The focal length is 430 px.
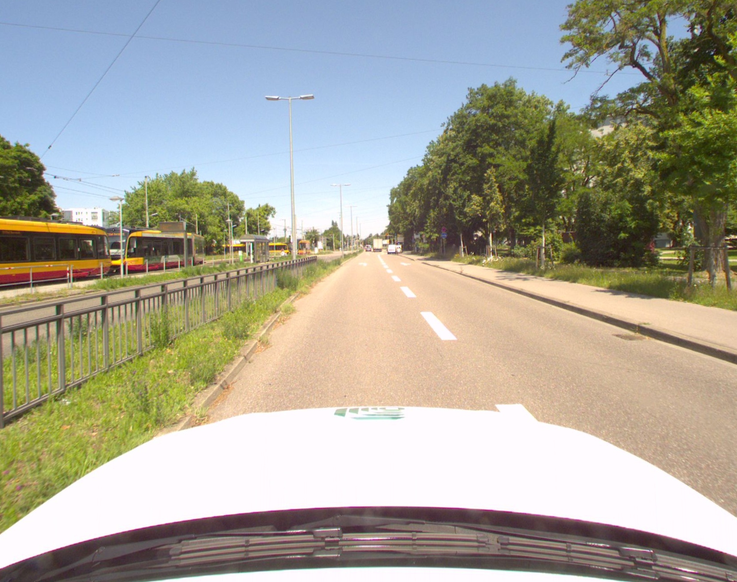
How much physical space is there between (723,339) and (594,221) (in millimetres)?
17266

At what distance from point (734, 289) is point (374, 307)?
7763 mm

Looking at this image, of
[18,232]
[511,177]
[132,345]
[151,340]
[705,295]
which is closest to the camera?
[132,345]

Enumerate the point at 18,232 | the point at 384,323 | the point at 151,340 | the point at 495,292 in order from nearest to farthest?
the point at 151,340
the point at 384,323
the point at 495,292
the point at 18,232

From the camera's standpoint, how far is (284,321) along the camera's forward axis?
8.93m

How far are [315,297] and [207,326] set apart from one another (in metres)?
6.00

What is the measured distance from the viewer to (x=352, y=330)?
803 centimetres

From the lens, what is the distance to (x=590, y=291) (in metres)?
12.4

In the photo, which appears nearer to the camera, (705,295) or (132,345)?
(132,345)

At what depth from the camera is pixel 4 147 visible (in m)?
51.0

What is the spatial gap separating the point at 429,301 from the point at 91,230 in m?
24.6

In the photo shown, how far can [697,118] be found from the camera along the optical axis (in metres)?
9.31

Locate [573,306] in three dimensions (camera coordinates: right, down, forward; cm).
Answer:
(474, 32, 1016)

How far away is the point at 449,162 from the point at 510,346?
3473 centimetres

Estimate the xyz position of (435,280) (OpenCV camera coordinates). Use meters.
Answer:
(2.86, -0.47, 18.63)

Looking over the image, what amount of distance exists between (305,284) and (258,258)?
30.4 m

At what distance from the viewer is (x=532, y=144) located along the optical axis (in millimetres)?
18949

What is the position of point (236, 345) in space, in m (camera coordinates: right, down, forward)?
(-1.83, 0.73, 6.12)

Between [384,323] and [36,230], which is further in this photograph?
[36,230]

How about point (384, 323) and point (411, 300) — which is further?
point (411, 300)

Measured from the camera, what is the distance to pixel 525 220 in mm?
36055

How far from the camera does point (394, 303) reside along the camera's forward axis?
1151cm

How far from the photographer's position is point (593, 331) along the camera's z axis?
25.4 feet
